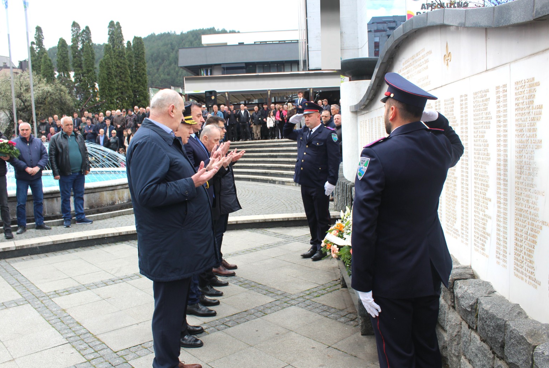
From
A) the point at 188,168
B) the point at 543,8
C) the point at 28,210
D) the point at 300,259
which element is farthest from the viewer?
the point at 28,210

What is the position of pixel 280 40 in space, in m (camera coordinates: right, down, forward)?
(0.73, -18.00, 57.09)

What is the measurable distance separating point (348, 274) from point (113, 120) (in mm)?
18207

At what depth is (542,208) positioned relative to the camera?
7.92 feet

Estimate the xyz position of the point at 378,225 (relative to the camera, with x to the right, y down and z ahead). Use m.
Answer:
(0.57, 0.23, 2.52)

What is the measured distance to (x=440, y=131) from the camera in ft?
9.18

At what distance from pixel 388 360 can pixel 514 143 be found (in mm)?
1467

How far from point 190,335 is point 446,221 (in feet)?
8.29

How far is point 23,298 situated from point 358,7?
1913cm

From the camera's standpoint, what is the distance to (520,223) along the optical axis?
2.66 metres

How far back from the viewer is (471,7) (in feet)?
9.83

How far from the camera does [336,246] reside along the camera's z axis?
484 cm

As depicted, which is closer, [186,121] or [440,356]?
[440,356]

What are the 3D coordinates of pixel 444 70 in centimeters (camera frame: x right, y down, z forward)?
(142, -95, 379)

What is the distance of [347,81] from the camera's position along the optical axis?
802 cm

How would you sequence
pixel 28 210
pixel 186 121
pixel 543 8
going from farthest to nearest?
pixel 28 210 → pixel 186 121 → pixel 543 8

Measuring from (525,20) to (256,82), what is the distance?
33.4m

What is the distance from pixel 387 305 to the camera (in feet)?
8.21

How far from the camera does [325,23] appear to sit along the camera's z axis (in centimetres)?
1839

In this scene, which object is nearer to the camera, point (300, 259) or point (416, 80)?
point (416, 80)

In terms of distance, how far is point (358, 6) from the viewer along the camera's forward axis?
2064cm

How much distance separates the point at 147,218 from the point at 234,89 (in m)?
32.8

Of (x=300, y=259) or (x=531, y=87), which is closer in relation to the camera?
(x=531, y=87)
